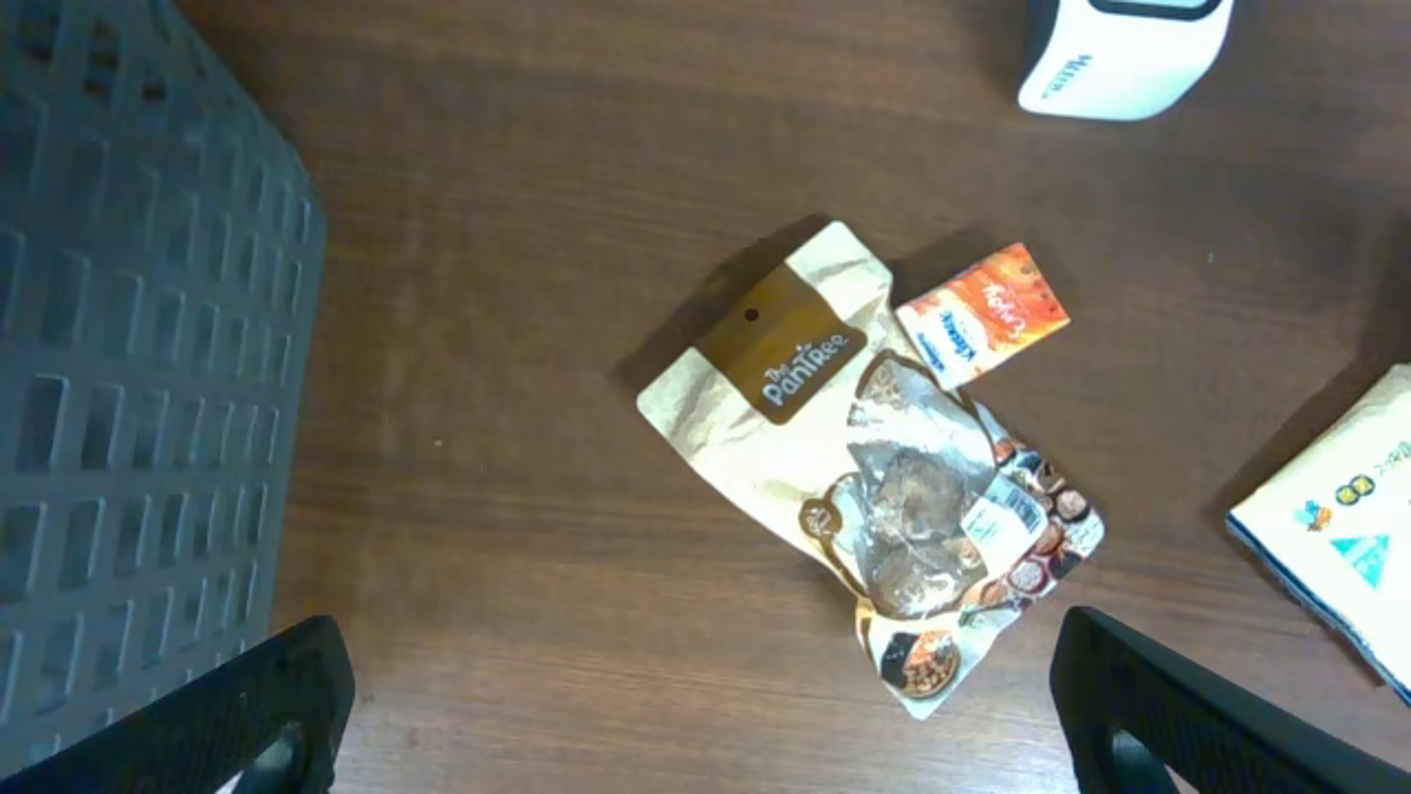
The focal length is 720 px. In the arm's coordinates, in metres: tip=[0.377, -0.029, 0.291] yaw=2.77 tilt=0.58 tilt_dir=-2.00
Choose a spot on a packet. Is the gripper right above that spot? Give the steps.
Packet: at (801, 409)
Where the gripper would land: (683, 528)
Error right in the image ≈ 0.058 m
Error up in the image ≈ 0.062 m
Image right, in the arm's axes = (cos(yaw), sin(yaw)) = (cos(2.77), sin(2.77)) = (-0.932, 0.363)
Image up, in the arm's axes = (-sin(yaw), cos(yaw)) = (-0.363, -0.932)
Move = error right × image right + error up × image up = 0.058 × (-0.932, 0.363) + 0.062 × (-0.363, -0.932) = (-0.077, -0.037) m
New position = tip + move = (0.377, -0.029) + (-0.077, -0.037) = (0.300, -0.066) m
Distance to move = √((-0.077)² + (-0.037)²) = 0.085 m
Lined up (within 0.02 m)? 0.085 ≥ 0.02, so no
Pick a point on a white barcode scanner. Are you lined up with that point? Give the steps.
White barcode scanner: at (1118, 56)
Where the gripper would land: (683, 528)
Error right in the image ≈ 0.224 m
Error up in the image ≈ 0.248 m
Image right, in the arm's axes = (cos(yaw), sin(yaw)) = (cos(2.77), sin(2.77)) = (-0.932, 0.363)
Image up, in the arm's axes = (-sin(yaw), cos(yaw)) = (-0.363, -0.932)
Move = error right × image right + error up × image up = 0.224 × (-0.932, 0.363) + 0.248 × (-0.363, -0.932) = (-0.299, -0.150) m
New position = tip + move = (0.377, -0.029) + (-0.299, -0.150) = (0.078, -0.179) m
Distance to move = √((-0.299)² + (-0.150)²) = 0.335 m
Lined up (within 0.02 m)? 0.335 ≥ 0.02, so no
